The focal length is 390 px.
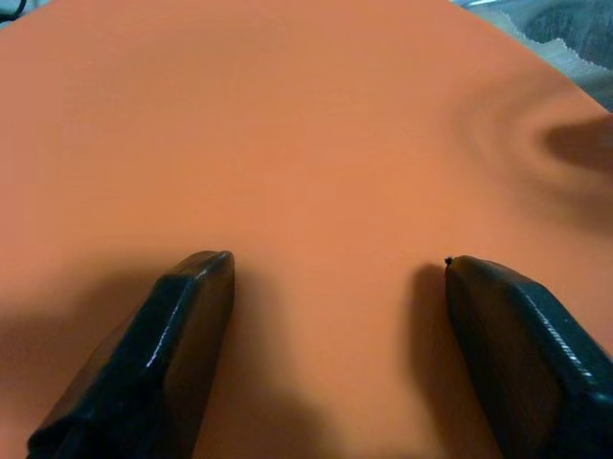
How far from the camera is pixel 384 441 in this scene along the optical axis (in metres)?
0.082

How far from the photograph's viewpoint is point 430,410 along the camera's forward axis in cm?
8.6

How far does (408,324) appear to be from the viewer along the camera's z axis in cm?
9.8

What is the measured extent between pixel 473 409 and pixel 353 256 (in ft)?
0.153

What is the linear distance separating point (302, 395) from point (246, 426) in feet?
0.046

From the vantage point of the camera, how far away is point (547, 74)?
153 mm

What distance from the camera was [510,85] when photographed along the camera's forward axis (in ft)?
0.494

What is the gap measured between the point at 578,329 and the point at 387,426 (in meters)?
0.043

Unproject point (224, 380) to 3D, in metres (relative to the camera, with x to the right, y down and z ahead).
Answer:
(-0.020, 0.034, 0.089)

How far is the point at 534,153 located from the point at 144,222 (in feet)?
0.430

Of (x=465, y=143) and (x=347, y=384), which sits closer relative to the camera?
(x=347, y=384)

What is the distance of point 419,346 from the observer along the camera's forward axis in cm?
9.4

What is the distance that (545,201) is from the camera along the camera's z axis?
0.123 meters

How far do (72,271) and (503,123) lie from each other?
14.9 centimetres

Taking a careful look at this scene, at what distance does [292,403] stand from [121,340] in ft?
0.143

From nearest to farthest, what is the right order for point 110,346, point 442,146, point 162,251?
point 110,346, point 162,251, point 442,146

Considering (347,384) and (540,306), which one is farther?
(347,384)

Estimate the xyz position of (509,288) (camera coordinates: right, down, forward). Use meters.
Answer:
(0.038, 0.011, 0.073)

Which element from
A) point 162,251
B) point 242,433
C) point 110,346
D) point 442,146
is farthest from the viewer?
point 442,146

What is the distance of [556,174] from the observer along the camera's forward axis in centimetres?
12.8

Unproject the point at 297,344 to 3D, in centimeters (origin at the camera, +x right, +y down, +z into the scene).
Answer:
(-0.3, 2.8, 9.5)

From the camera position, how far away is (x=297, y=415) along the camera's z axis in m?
0.086

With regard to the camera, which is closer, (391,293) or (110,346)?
(110,346)
